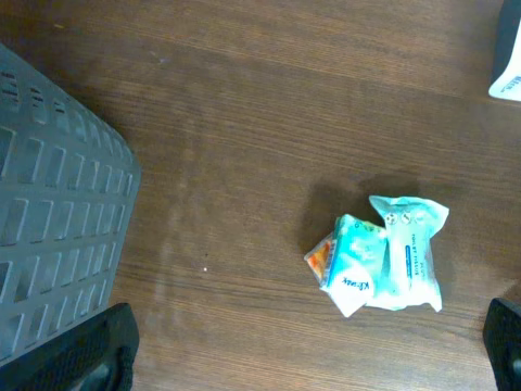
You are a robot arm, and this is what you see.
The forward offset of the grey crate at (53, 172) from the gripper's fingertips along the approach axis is 0.142 m.
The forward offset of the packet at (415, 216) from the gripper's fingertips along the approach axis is 0.236 m.
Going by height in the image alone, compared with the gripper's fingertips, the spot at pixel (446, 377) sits lower.
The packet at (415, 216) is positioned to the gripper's right.
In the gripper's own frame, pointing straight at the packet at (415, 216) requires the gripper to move down.
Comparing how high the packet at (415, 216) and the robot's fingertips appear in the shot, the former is higher.
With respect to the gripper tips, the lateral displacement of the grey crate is 0.170 m to the left.
